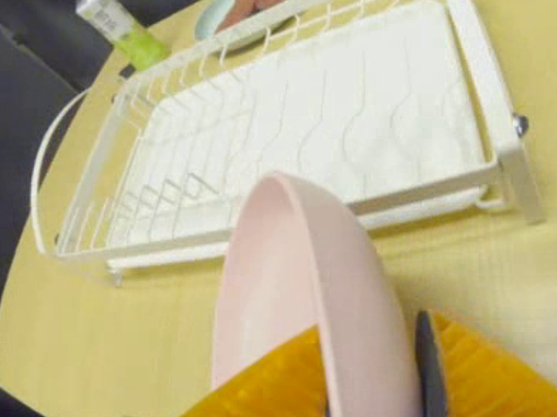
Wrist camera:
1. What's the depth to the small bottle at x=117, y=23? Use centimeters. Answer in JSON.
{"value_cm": 59.0}
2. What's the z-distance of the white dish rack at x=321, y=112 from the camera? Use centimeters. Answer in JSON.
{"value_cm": 39.6}
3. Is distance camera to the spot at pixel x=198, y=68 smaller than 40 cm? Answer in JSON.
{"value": false}
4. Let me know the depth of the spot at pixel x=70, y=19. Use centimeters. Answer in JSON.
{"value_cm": 88.1}
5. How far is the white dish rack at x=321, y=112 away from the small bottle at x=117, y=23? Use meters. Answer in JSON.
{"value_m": 0.399}
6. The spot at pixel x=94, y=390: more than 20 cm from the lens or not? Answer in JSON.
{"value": true}
